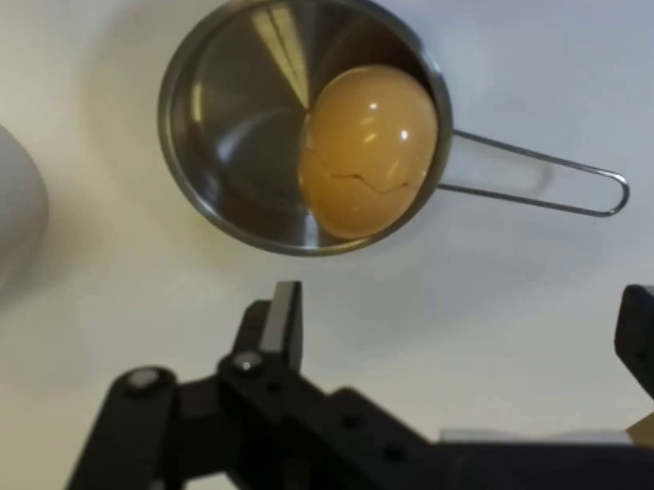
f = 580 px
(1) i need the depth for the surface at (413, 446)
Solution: 8.7 centimeters.
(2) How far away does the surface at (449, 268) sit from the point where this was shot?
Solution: 25.0 centimeters.
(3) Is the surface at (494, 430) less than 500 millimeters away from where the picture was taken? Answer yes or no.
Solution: Yes.
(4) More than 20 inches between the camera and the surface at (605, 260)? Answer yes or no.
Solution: No.
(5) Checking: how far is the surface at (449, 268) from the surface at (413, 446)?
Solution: 16.9 centimeters.
